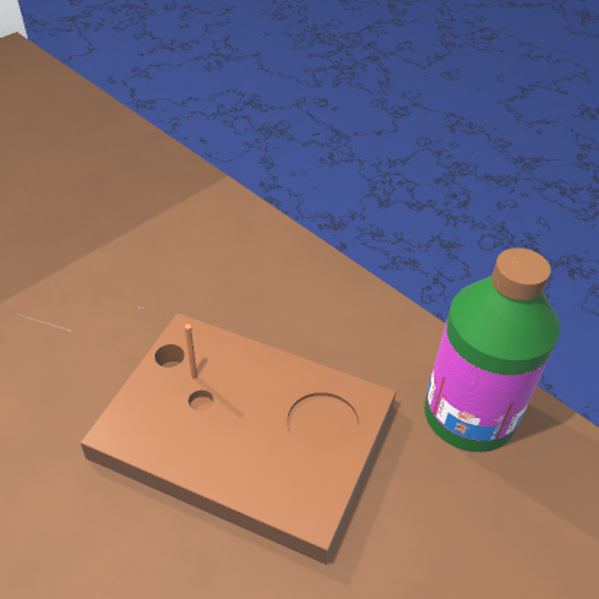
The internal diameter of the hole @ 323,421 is 0.049 meters.
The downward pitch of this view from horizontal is 47 deg.
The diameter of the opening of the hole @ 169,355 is 0.022 meters.
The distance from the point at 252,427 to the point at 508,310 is 0.184 meters.
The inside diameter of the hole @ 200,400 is 0.018 meters.
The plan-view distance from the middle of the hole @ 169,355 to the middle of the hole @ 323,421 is 0.124 meters.
